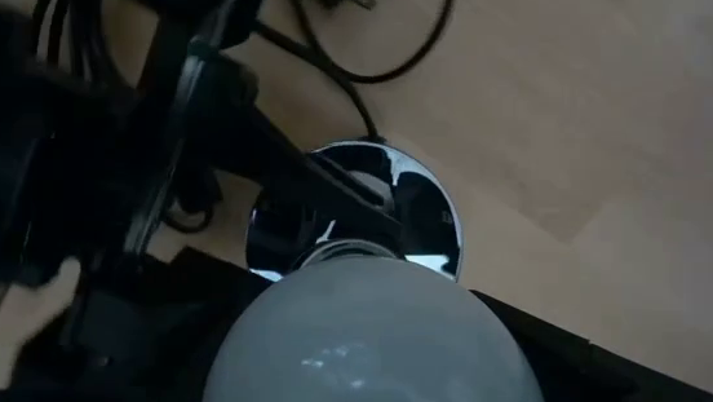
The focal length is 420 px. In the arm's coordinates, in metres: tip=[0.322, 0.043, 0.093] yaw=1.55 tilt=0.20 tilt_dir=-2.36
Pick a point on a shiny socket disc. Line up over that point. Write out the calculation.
Shiny socket disc: pixel (433, 232)
Going straight down, the gripper lands at: (354, 300)
Gap right in the picture ≈ 0.031 m
Gap up in the picture ≈ 0.000 m
Picture right, in the arm's axes = (cos(yaw), sin(yaw)) = (cos(1.55), sin(1.55)) = (0.021, 1.000)
Picture up, in the arm's axes = (-sin(yaw), cos(yaw)) = (-1.000, 0.021)
Move = gap right × picture right + gap up × picture up = 0.031 × (0.021, 1.000) + 0.000 × (-1.000, 0.021) = (0.001, 0.031) m
New position = tip + move = (0.322, 0.043) + (0.001, 0.031) = (0.323, 0.074) m
Distance to move = √(0.001² + 0.031²) = 0.031 m
Lined up to begin with (within 0.02 m)? 0.031 ≥ 0.02, so no
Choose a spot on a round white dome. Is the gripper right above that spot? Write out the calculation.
Round white dome: pixel (370, 367)
Going straight down, the gripper lands at: (354, 300)
Gap right in the picture ≈ 0.005 m
Gap up in the picture ≈ 0.008 m (as if seen from straight overhead; perspective puts the point's pixel below the landing spot)
Picture right, in the arm's axes = (cos(yaw), sin(yaw)) = (cos(1.55), sin(1.55)) = (0.021, 1.000)
Picture up, in the arm's axes = (-sin(yaw), cos(yaw)) = (-1.000, 0.021)
Move = gap right × picture right + gap up × picture up = 0.005 × (0.021, 1.000) + 0.008 × (-1.000, 0.021) = (-0.008, 0.005) m
New position = tip + move = (0.322, 0.043) + (-0.008, 0.005) = (0.314, 0.048) m
Distance to move = √((-0.008)² + 0.005²) = 0.009 m
Lined up (within 0.02 m)? 0.009 < 0.02, so yes
